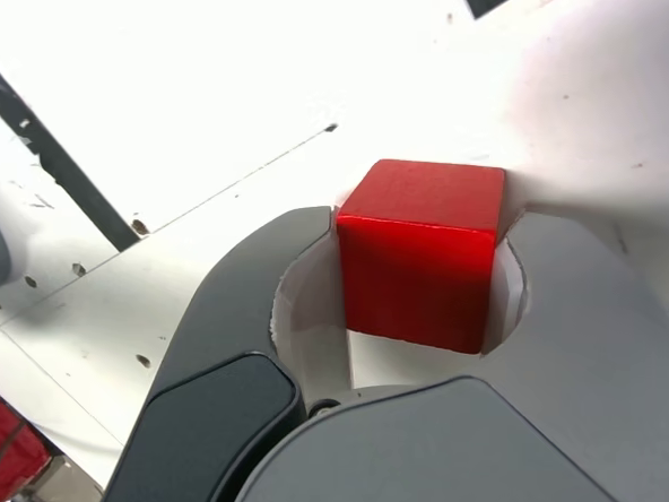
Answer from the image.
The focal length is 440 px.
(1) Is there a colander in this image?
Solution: nope
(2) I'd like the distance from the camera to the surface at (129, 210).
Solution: Looks like 20.2 cm.
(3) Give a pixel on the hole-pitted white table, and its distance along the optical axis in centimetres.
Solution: (243, 106), 15.3 cm
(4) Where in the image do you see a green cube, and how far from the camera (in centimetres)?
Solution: No green cube in view, so I can't say.
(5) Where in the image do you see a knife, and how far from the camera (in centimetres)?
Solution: This image doesn't seem to have a knife in it.
